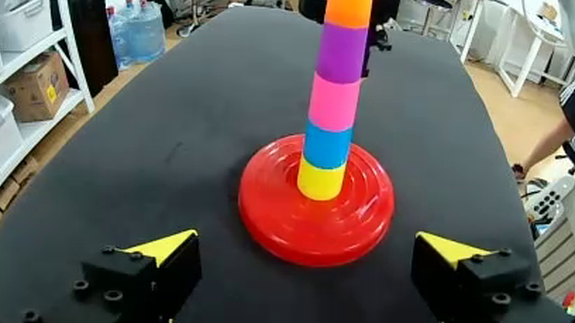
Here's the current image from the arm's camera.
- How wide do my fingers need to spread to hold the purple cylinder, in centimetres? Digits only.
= 3.3
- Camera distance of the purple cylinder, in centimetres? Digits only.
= 21.9
